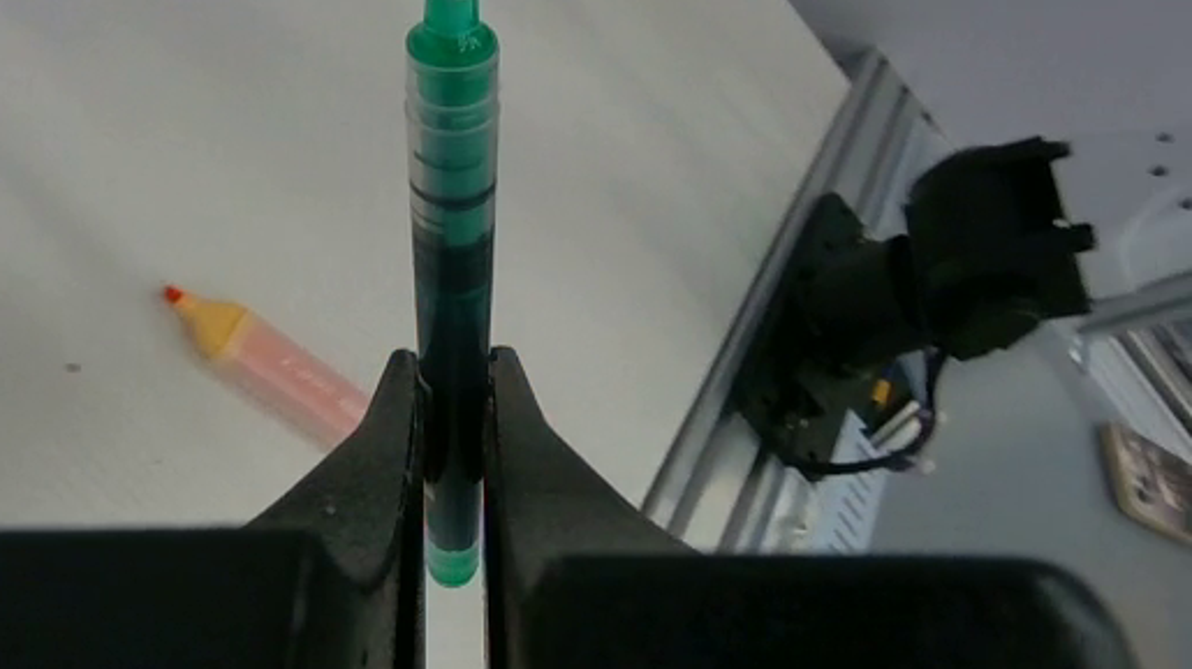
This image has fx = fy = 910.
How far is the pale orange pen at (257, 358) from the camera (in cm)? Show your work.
True span ≈ 2.3 cm
Edge pixels: (239, 385), (278, 331)
Span in the image = √((278 − 239)² + (385 − 331)²) = 67 px
Distance = focal length × true span / span in the image = 910 × 2.3 / 67 = 31.2 cm
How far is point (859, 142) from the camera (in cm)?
65.1
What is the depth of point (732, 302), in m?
0.50
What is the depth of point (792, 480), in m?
0.47
